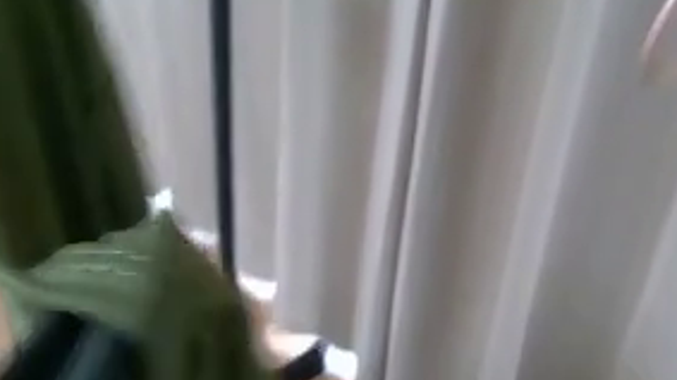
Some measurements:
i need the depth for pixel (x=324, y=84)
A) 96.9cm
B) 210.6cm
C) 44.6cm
A
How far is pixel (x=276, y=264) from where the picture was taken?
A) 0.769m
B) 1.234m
B
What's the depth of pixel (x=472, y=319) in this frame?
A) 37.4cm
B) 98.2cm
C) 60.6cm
B
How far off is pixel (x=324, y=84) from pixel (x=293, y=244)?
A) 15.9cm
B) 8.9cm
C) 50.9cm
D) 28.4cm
D
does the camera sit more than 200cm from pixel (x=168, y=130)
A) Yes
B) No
B
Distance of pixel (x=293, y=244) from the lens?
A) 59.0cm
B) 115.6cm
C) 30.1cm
B
